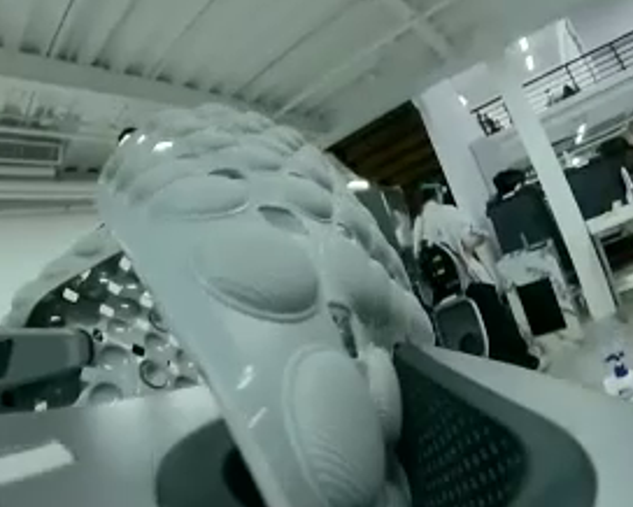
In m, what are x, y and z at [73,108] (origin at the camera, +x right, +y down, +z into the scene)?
(-1.908, -1.002, 2.374)

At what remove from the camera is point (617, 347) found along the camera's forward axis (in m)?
1.843

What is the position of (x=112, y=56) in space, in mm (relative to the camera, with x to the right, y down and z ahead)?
(-1402, -1208, 2007)

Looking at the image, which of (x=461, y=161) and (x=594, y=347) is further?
(x=461, y=161)

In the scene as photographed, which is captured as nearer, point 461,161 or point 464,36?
point 464,36

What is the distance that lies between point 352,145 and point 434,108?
1223 mm

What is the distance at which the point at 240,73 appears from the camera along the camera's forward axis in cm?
261.4

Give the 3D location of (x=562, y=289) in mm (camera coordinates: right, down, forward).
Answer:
(1772, 339, 2229)

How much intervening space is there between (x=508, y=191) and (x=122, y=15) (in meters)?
3.439

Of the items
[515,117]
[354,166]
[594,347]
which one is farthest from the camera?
[354,166]

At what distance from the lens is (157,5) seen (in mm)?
1699

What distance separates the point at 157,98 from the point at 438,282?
2.344 metres

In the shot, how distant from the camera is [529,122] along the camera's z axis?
98.67 inches

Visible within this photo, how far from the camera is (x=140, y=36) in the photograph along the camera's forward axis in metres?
1.907

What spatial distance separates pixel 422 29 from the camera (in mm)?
2286

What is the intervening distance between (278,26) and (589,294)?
3251 millimetres

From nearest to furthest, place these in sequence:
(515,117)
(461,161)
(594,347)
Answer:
(594,347), (515,117), (461,161)

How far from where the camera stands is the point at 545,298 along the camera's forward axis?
7.570ft

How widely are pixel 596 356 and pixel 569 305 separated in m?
0.443

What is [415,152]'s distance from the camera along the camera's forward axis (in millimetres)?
4217

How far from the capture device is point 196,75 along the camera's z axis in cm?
248.2

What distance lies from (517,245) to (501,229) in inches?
8.47

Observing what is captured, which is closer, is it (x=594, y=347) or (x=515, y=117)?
(x=594, y=347)
